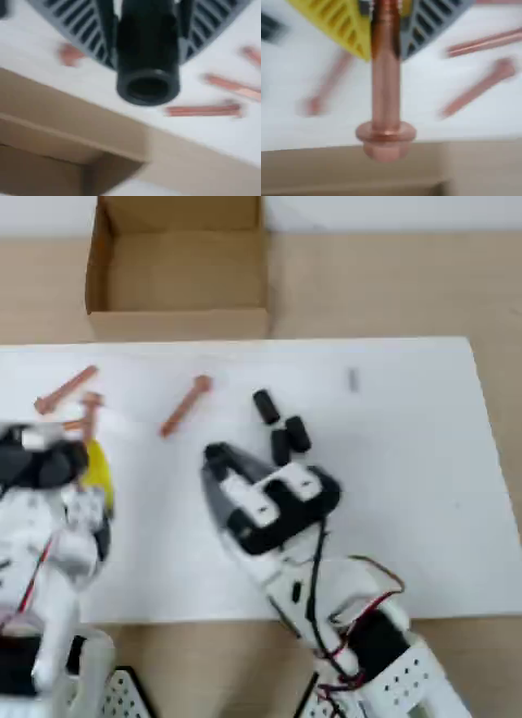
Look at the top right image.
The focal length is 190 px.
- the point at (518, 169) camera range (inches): 8.9
